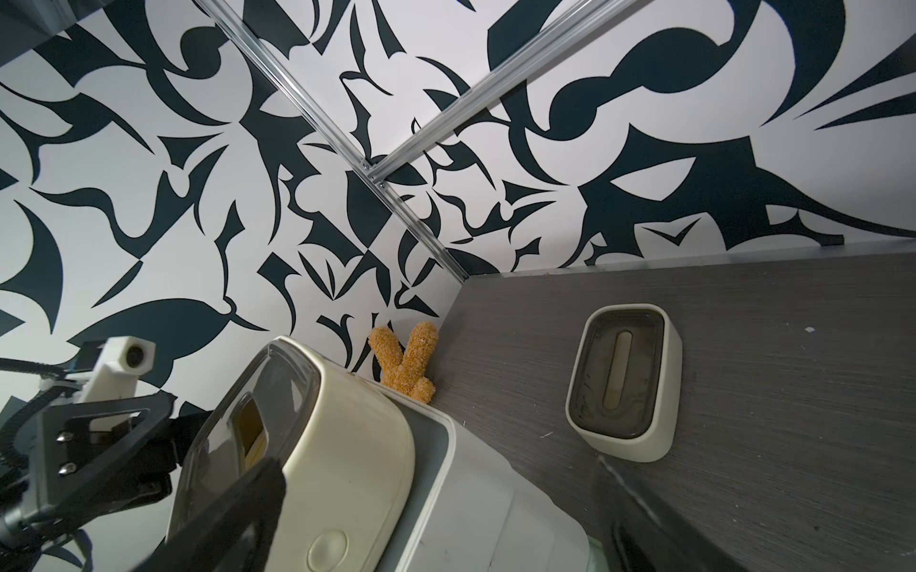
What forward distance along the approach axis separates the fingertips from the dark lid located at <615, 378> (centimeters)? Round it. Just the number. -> 29
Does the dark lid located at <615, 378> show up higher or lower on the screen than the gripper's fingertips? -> higher
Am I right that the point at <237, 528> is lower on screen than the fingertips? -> yes
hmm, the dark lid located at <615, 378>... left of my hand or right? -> right
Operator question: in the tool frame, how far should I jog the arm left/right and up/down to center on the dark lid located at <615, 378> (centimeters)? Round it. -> right: 24, then down: 22
